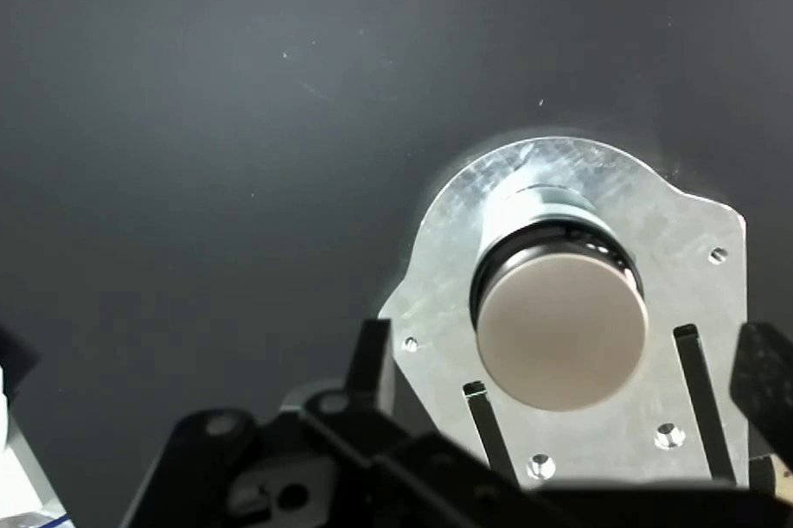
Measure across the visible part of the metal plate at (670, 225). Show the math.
True span: about 18.4 cm
Edge pixels: (380, 312), (745, 309)
Apparent span = sqrt((745 - 380)^2 + (312 - 309)^2) = 365 px
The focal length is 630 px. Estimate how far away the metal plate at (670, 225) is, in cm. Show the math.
Distance from the camera = focal length * true span / apparent span = 630 * 18.4 / 365 = 31.8 cm
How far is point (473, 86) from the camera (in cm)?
31.5
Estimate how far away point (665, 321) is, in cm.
32.0
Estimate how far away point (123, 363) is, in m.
0.381
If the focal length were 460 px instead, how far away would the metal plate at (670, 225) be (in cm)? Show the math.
Distance from the camera = focal length * true span / apparent span = 460 * 18.4 / 365 = 23.2 cm
